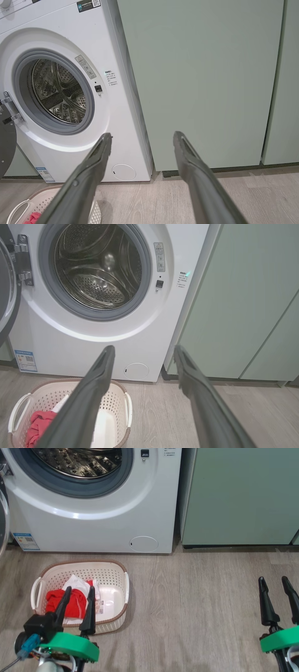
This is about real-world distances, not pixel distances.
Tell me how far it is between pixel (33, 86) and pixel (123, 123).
Estimated: 450 mm.
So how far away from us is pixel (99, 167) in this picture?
It's 76 mm away.
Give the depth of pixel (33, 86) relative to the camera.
Estimated at 635 mm.
